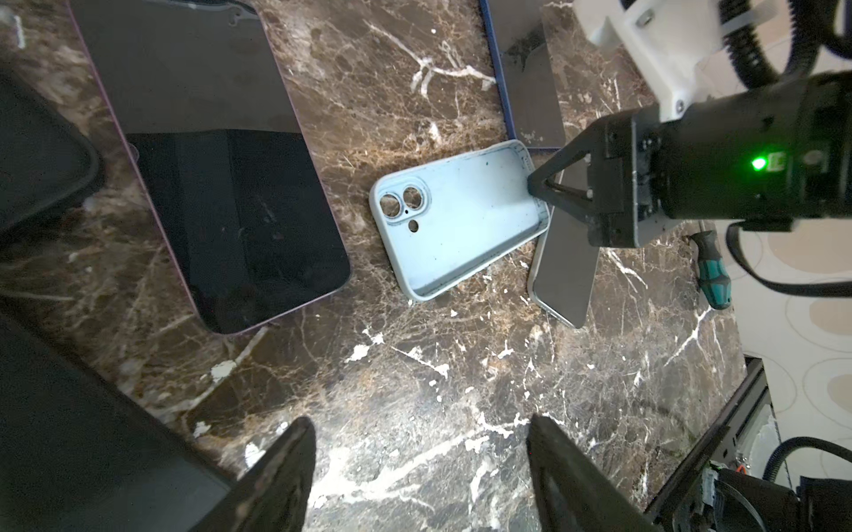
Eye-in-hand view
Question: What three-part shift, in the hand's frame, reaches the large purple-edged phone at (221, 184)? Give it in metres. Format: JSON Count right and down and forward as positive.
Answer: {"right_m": -0.090, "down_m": -0.058, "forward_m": 0.077}

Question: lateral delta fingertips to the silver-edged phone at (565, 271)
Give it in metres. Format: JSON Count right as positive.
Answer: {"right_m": 0.125}

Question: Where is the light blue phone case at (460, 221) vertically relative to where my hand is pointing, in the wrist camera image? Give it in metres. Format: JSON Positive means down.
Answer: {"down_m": -0.020}

